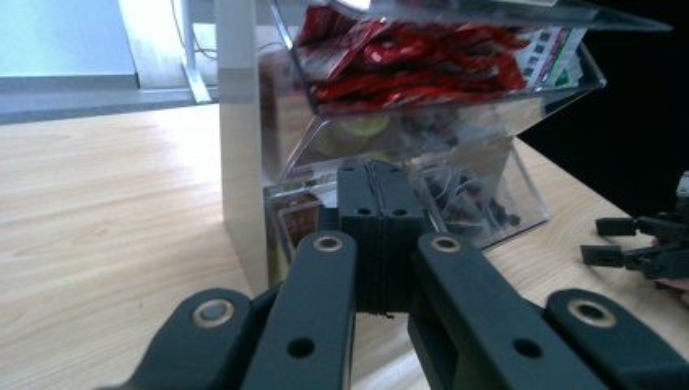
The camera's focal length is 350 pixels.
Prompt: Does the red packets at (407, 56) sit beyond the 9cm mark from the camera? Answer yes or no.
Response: yes

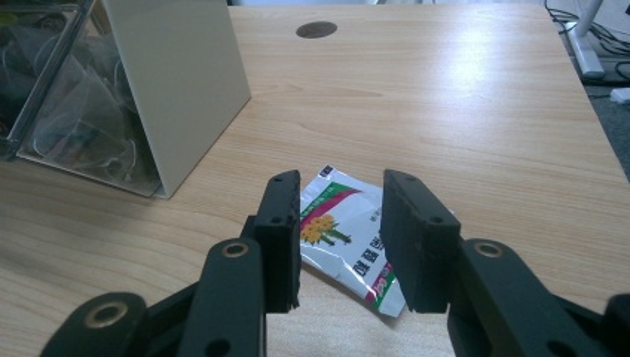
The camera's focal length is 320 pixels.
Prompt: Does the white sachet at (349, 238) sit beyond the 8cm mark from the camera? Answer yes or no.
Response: yes

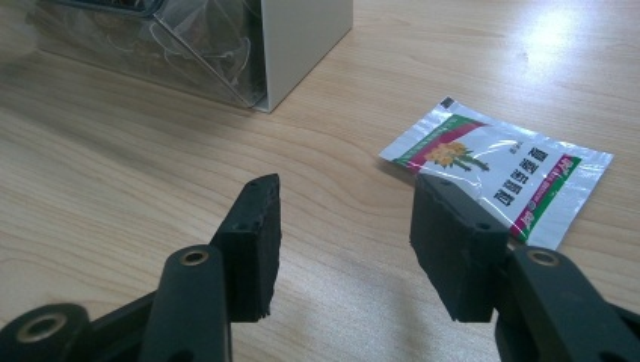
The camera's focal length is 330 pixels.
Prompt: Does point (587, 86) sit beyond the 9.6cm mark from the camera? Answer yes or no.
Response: yes

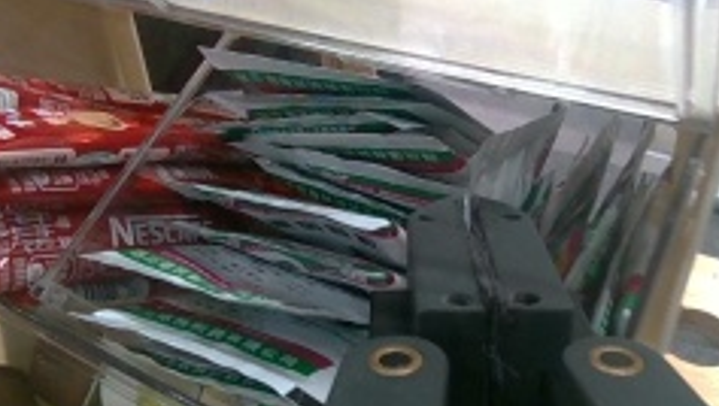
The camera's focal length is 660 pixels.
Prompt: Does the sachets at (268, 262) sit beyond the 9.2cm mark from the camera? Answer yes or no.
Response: yes

